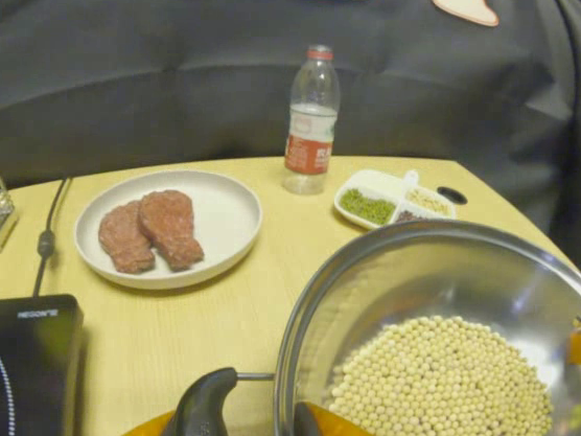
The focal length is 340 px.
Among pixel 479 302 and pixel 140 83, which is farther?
pixel 140 83

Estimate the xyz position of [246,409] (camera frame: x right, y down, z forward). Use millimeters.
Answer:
(-26, 150, 195)

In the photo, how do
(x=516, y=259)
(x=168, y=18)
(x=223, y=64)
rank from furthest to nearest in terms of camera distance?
(x=223, y=64), (x=168, y=18), (x=516, y=259)

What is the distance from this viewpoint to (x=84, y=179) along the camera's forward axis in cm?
46.0

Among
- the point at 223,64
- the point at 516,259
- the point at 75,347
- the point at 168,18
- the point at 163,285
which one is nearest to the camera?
the point at 75,347

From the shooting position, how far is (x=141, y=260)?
0.29m

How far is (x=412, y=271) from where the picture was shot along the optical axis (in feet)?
0.76

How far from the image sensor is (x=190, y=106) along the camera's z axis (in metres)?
0.46

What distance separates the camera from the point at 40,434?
107 millimetres

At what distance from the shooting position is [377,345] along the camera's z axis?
0.707 ft

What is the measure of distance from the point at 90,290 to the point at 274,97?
0.40 m

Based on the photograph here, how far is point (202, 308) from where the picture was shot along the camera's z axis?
27.8 centimetres

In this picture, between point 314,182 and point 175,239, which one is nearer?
point 175,239

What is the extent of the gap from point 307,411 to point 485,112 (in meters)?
0.73

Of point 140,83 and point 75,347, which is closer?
point 75,347

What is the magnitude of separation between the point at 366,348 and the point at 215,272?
0.15 m

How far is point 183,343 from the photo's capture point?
243 mm

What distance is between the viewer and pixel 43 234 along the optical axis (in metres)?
0.28

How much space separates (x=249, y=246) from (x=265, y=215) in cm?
9.6

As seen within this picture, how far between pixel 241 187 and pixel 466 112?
1.689 ft

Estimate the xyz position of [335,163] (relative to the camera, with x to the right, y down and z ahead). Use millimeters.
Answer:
(79, -106, 563)

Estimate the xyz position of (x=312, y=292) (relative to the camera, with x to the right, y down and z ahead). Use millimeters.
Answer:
(12, 42, 164)

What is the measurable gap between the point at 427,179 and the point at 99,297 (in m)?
0.55
